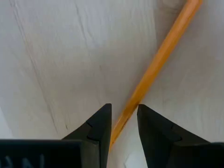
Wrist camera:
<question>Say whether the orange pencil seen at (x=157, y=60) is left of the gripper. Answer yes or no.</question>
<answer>no</answer>
